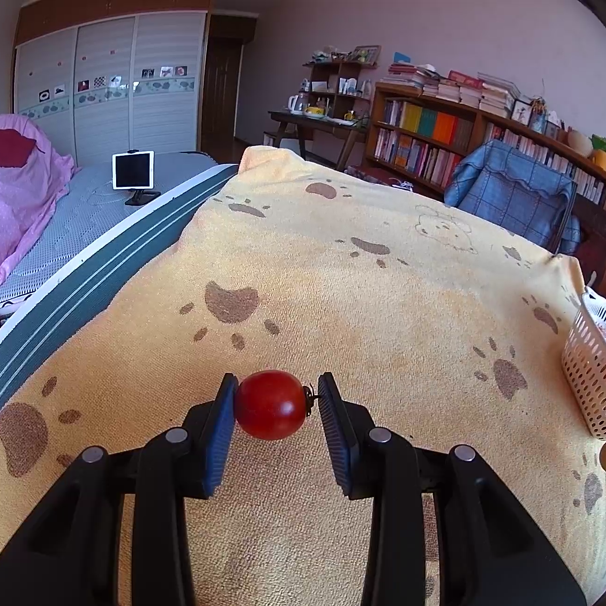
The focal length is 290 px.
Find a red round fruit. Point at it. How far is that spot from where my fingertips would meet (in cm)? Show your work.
Where the fingertips would meet: at (277, 382), depth ≈ 13.1 cm
Red round fruit: at (271, 404), depth ≈ 10.2 cm
Forward = object depth − fingertip depth = 10.2 − 13.1 = -2.9 cm
Right of the fingertips ≈ -0.2 cm
Down from the fingertips ≈ 0.1 cm
Straight-line distance = √(forward² + right² + down²) = √((-2.9)² + (-0.2)² + 0.1²) = 2.9 cm
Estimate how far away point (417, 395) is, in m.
0.163
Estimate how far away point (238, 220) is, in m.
0.281
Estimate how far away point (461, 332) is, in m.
0.208
